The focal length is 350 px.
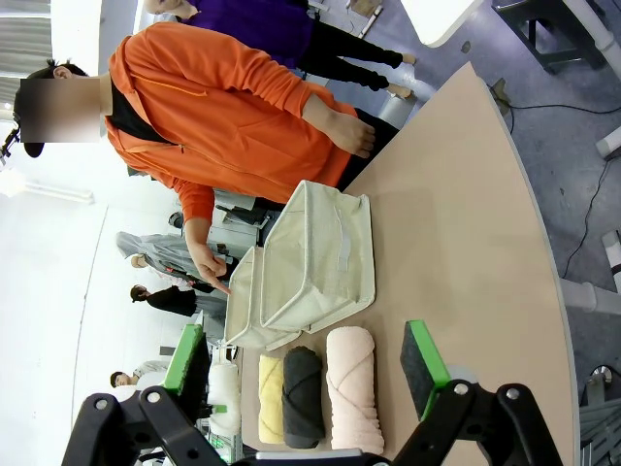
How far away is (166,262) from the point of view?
9.060ft

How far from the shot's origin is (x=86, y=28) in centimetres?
250.6

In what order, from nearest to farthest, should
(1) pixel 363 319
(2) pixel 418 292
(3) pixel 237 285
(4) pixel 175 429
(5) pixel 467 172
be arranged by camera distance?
(4) pixel 175 429, (5) pixel 467 172, (2) pixel 418 292, (1) pixel 363 319, (3) pixel 237 285

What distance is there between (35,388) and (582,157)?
5.613 metres

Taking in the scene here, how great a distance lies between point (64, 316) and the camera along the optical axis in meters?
4.026

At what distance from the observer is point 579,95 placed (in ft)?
3.199

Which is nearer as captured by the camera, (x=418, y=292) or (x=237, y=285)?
(x=418, y=292)

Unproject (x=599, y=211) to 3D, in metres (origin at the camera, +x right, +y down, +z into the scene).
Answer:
(0.962, -0.096, 0.893)

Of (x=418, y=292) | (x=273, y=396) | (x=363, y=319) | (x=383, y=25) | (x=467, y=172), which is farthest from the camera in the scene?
(x=383, y=25)

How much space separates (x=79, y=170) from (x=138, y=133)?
4.814 metres

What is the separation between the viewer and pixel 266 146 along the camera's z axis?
721 mm

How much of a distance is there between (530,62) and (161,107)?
148.3 cm

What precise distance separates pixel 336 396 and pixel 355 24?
3.113m

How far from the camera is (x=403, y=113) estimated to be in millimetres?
2058

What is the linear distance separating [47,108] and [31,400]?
15.456 ft

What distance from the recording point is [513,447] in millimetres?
74

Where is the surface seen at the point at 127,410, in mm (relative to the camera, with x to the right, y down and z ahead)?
(-56, 52, 88)

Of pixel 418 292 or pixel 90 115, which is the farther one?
pixel 90 115

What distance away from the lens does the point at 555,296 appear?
288 mm

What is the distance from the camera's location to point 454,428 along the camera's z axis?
0.077 meters

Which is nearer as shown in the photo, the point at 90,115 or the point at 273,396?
the point at 90,115

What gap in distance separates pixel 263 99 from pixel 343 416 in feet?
2.014

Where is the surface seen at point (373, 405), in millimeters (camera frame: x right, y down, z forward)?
(96, 258, 502)
